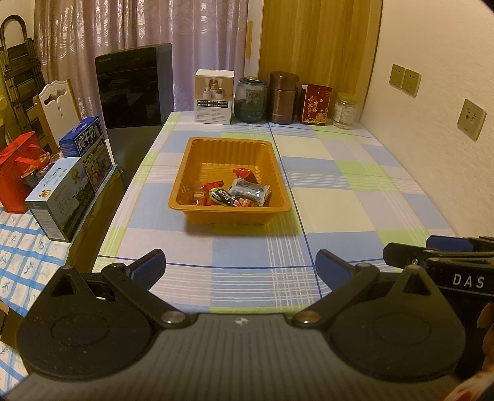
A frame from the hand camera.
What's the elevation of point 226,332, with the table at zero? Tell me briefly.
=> Its height is 26.9 centimeters.
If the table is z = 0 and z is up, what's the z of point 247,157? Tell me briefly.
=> It's 1.9 centimeters up.
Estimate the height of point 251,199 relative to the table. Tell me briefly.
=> It's 2.3 centimeters up.
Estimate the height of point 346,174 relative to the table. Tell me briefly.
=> Its height is 0.0 centimeters.
